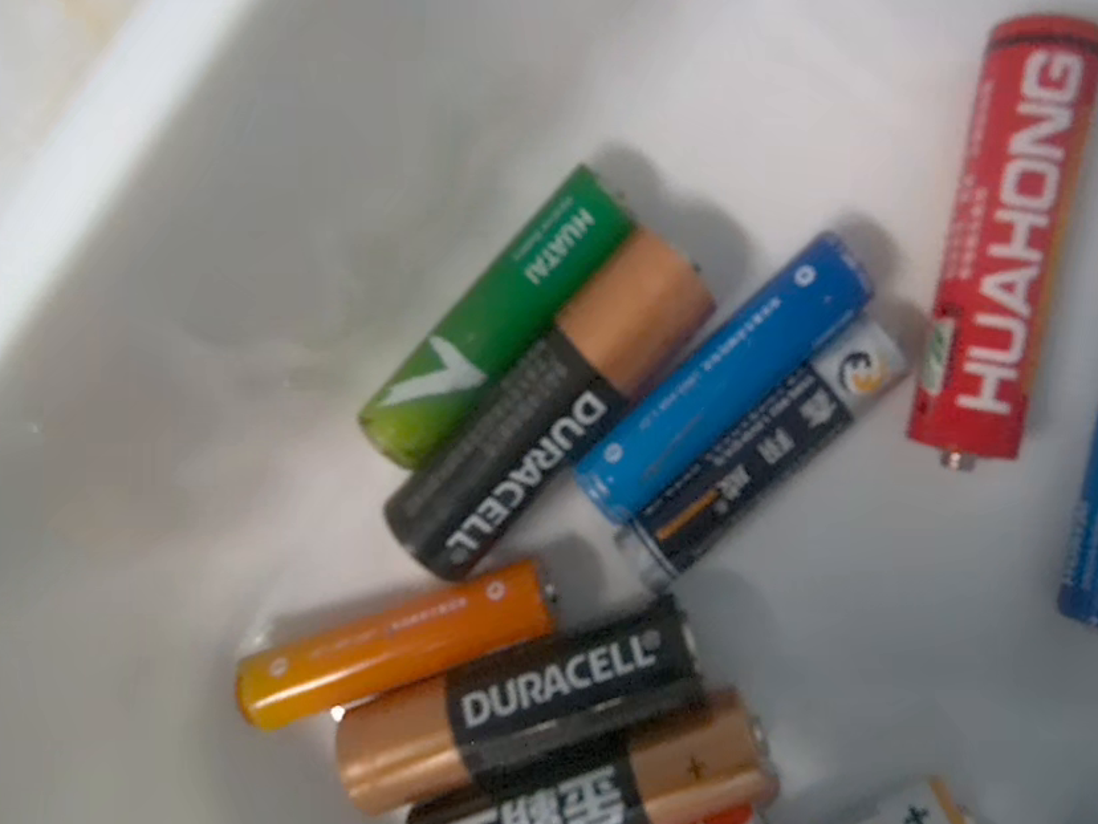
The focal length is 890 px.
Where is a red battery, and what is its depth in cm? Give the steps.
Pixel: (1041, 53)
Endpoints: (950, 229), (1059, 252)
Size in pixels = sqrt((1059 - 950)**2 + (252 - 229)**2) = 111 px
Physical size ~ 1.3 cm
Distance = focal length * physical size / size in pixels = 890 * 1.3 / 111 = 10.4 cm
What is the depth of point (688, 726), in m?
0.120
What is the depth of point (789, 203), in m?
0.119
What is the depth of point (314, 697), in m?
0.124
